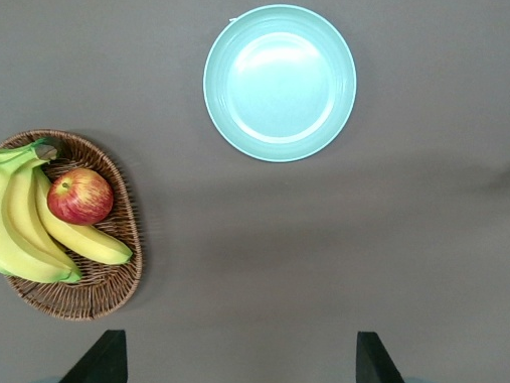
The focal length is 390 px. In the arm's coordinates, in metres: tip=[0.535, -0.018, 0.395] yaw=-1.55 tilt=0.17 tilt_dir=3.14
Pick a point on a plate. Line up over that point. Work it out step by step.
Plate: pixel (279, 71)
Going straight down, the gripper lands at: (260, 162)
Offset right in the image ≈ 0.028 m
Offset up in the image ≈ 0.122 m
Image right, in the arm's axes = (cos(yaw), sin(yaw)) = (cos(-1.55), sin(-1.55)) = (0.021, -1.000)
Image up, in the arm's axes = (-sin(yaw), cos(yaw)) = (1.000, 0.021)
Move = offset right × image right + offset up × image up = 0.028 × (0.021, -1.000) + 0.122 × (1.000, 0.021) = (0.123, -0.025) m
New position = tip + move = (0.535, -0.018) + (0.123, -0.025) = (0.658, -0.043) m
Distance to move = √(0.123² + (-0.025)²) = 0.126 m
Lined up to begin with (within 0.02 m)? 0.126 ≥ 0.02, so no
